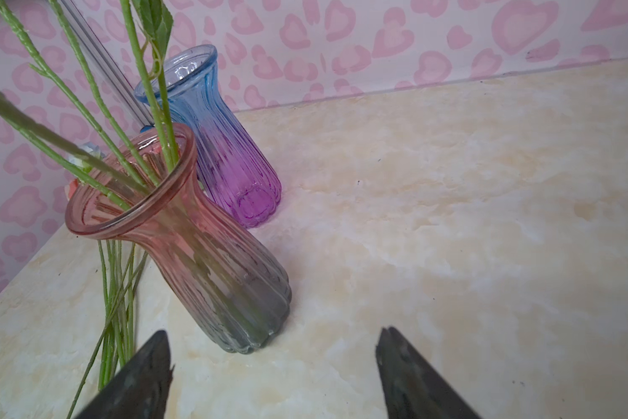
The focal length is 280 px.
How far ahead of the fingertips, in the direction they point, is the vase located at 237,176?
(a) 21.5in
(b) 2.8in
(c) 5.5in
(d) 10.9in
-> (d) 10.9in
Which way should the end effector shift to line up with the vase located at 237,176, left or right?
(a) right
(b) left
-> (b) left
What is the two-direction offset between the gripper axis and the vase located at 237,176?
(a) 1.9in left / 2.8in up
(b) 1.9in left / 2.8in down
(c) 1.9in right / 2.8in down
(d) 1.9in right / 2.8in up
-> (b) 1.9in left / 2.8in down
